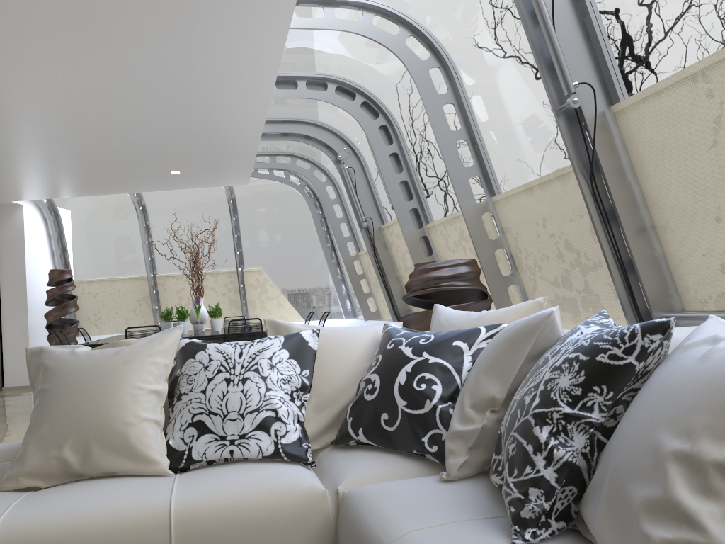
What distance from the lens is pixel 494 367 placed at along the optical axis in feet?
5.85

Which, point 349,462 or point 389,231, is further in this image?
point 389,231

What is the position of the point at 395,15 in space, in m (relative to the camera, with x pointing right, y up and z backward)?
(0.25, 1.93, -4.73)

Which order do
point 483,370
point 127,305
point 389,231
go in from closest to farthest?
1. point 483,370
2. point 389,231
3. point 127,305

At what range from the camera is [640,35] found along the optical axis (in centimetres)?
299

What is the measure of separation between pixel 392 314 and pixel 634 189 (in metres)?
4.75

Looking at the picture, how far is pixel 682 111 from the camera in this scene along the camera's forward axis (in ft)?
9.25

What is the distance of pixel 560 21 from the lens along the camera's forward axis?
3.24m

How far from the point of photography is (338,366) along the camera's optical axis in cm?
242

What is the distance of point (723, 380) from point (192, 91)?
513 cm

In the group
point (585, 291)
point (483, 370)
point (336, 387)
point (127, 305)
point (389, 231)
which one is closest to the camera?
point (483, 370)

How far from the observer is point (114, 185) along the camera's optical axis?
8.99m

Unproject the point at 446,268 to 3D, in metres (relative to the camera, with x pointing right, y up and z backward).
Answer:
(0.52, 0.02, -3.86)

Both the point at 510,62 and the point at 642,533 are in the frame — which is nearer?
the point at 642,533

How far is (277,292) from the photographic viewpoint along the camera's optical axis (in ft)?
36.5

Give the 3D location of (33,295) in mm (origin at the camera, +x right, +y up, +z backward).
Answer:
(-5275, -380, -10071)

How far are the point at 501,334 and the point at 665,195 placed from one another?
1766mm

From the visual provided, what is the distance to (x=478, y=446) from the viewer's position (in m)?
1.75

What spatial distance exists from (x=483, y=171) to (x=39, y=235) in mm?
8356

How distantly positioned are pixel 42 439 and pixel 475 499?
142 centimetres

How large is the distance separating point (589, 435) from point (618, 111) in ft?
7.76

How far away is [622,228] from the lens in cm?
325

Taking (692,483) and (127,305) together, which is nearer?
(692,483)
